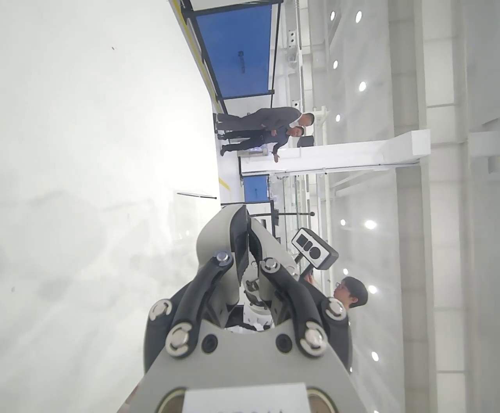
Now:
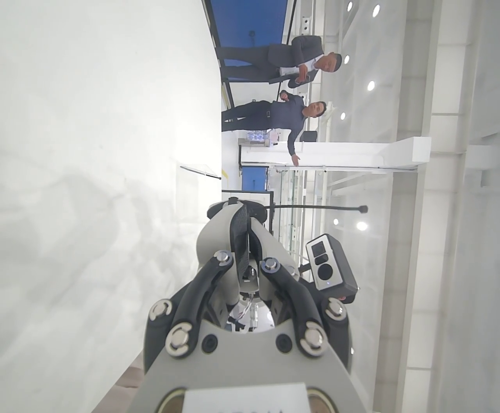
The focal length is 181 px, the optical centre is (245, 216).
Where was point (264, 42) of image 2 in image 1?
[252, 58]
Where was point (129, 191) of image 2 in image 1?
[126, 223]
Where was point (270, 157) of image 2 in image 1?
[270, 164]
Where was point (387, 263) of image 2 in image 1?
[401, 261]
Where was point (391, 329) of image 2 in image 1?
[414, 330]
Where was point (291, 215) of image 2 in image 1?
[296, 220]
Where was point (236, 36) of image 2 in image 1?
[226, 56]
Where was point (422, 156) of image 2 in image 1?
[422, 149]
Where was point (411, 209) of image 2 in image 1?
[419, 203]
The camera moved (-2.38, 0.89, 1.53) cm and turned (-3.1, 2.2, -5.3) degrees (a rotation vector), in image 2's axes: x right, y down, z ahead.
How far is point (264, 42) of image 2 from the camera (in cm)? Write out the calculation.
In image 1: (252, 58)
Lens distortion: too large to triangulate
Estimated depth ≈ 204.8 cm
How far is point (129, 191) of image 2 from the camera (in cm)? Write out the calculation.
In image 1: (126, 223)
Lens distortion: small
With the camera's turn undone = (126, 223) rotated by (3.1, -2.2, 5.3) degrees = (116, 202)
Shift in x = 116 − 129 = -13 px
Pixels from centre = 116 − 245 = -129 px
Depth = (focal length × move right − pixels from centre × move ahead) / shift = (181 × (-2.38) − (-129) × 1.53) / (-13) = (-430.78 − (-197.37)) / (-13) = -233.41 / (-13) = 18.0 cm
